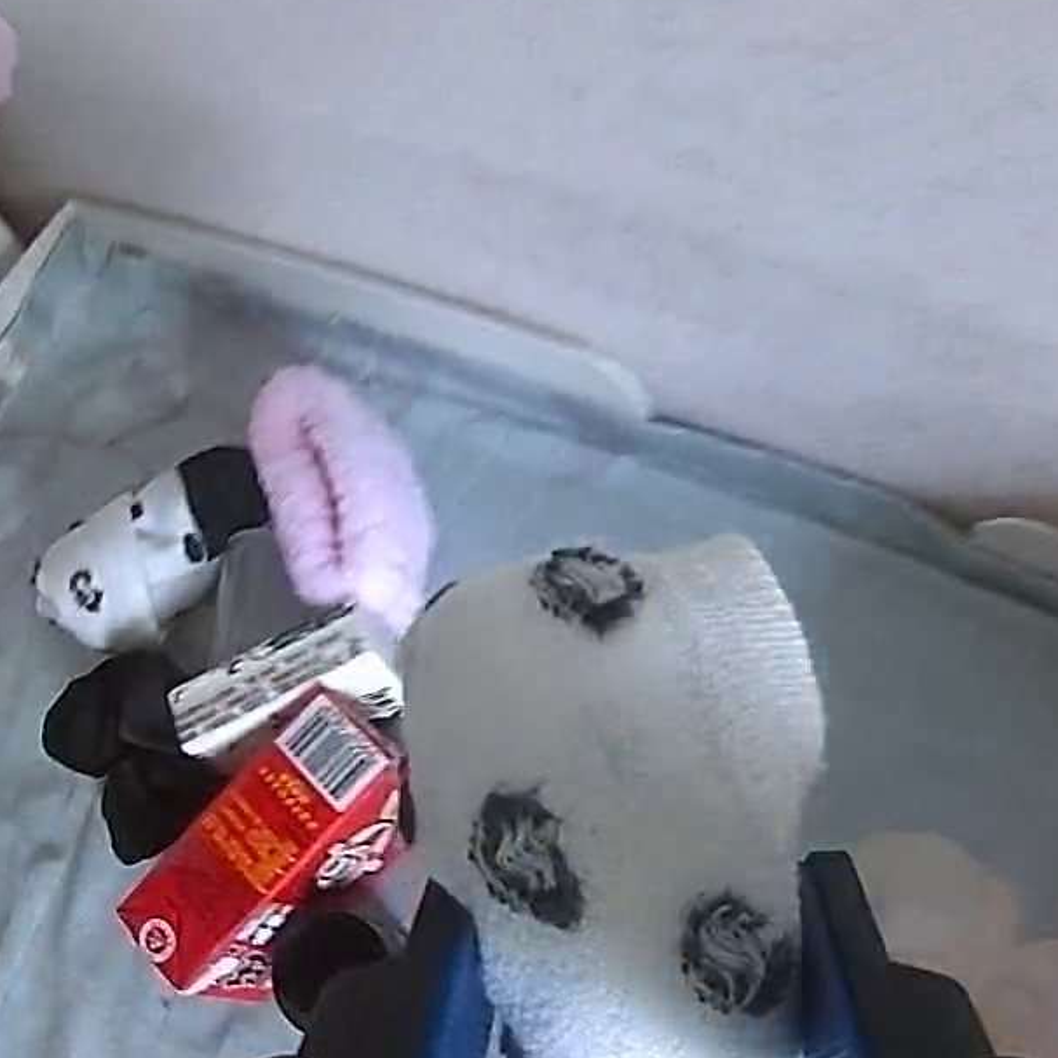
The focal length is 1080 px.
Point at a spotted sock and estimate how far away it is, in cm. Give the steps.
Position in the image: (619, 736)
Edges: (436, 881), (794, 855)
Size in the image = sqrt((794 - 436)^2 + (881 - 855)^2) = 359 px
Actual size: about 4.0 cm
Depth = focal length * actual size / size in the image = 1080 * 4.0 / 359 = 12.0 cm
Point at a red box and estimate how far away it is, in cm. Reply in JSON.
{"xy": [309, 806], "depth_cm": 26.1}
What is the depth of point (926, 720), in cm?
30.1
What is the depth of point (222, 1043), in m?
0.279
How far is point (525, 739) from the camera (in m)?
0.118
